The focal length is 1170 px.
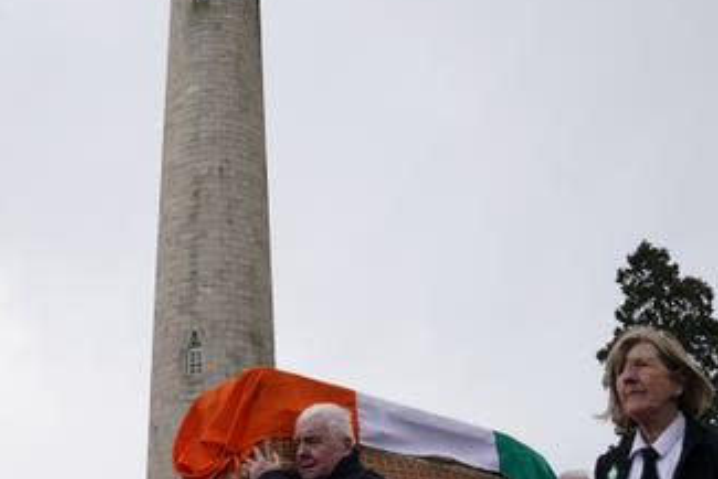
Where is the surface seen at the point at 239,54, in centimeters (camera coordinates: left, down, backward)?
(230, -357, -2239)

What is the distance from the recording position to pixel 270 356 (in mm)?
21371

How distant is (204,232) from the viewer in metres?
20.9

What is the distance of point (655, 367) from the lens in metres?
3.79

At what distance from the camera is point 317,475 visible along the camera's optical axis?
4.75m

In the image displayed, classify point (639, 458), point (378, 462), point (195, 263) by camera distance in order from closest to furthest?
point (639, 458) < point (378, 462) < point (195, 263)

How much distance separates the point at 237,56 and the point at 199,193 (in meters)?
2.95

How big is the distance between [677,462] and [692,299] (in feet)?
70.6

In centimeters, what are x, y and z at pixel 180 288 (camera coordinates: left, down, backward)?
(318, 86, -2062)

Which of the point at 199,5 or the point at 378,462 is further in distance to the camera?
the point at 199,5

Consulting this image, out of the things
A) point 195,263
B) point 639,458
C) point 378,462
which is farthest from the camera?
point 195,263

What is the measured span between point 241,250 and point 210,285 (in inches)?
37.5

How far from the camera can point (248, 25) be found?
22920 mm

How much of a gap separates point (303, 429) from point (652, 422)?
1.54 metres

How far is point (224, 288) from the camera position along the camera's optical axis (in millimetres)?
20568

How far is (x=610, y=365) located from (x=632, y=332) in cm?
13

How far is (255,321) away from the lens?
822 inches

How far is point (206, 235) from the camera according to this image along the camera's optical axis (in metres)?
20.8

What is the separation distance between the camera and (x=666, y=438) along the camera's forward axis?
3.72m

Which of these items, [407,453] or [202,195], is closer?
[407,453]

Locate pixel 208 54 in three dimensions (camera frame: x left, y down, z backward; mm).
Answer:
(2866, -3540, -22144)

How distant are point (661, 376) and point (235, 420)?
2349 mm

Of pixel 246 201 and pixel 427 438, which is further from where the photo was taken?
pixel 246 201
